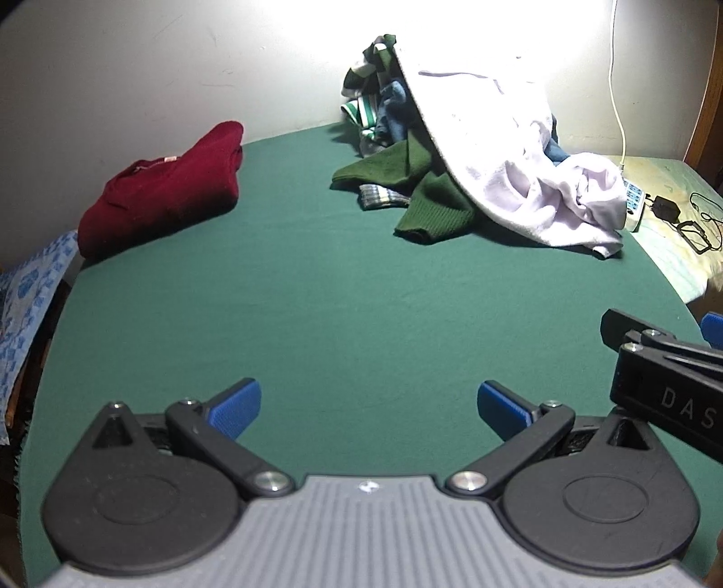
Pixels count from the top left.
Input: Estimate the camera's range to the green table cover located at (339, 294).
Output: 31.0 cm.
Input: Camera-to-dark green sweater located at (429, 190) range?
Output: 35.2 cm.
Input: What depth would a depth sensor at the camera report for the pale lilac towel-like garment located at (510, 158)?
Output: 31.6 cm.
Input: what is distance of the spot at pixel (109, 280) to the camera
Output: 36.5 cm.
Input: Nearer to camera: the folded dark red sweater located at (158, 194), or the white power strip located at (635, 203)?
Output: The folded dark red sweater.
